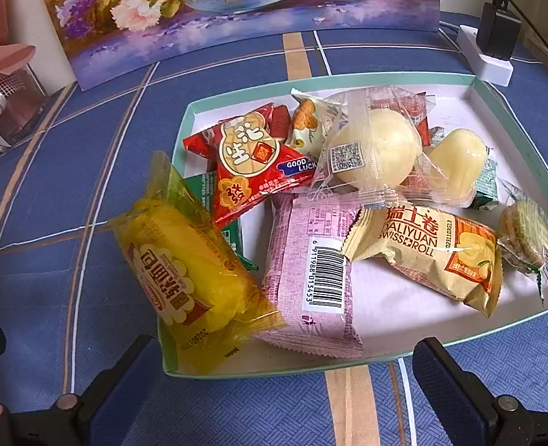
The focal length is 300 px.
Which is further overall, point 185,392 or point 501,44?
point 501,44

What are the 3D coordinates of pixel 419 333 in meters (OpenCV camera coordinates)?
(0.086, 0.064, 0.155)

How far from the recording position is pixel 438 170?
0.15 m

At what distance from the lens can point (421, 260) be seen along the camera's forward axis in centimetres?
14.5

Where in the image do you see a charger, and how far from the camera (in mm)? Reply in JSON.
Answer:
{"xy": [491, 45], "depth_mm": 242}

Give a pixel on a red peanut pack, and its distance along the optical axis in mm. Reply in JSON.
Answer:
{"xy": [255, 163], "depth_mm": 168}

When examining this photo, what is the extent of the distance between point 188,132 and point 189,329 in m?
0.18

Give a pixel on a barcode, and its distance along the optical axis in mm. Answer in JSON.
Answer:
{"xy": [314, 276], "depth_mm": 147}

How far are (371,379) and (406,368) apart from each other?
2.2 centimetres

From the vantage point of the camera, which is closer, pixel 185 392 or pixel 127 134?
pixel 185 392

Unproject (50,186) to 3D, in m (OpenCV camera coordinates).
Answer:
(-0.276, -0.051, 0.296)

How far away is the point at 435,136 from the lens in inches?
7.66

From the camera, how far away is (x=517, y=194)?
0.497 feet

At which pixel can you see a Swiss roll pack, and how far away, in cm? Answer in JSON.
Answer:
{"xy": [432, 252], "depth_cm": 14.3}

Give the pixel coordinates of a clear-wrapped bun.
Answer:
(373, 148)

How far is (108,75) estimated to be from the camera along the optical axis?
403mm

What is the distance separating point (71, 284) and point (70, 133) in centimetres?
25.2

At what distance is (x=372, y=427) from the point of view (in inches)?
5.26

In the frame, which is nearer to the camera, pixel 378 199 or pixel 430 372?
pixel 430 372

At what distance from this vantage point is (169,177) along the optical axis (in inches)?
5.82

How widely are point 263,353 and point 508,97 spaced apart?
37.7cm

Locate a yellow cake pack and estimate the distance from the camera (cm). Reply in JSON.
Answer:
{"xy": [186, 276], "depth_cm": 13.4}

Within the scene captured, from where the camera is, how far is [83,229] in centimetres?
24.6
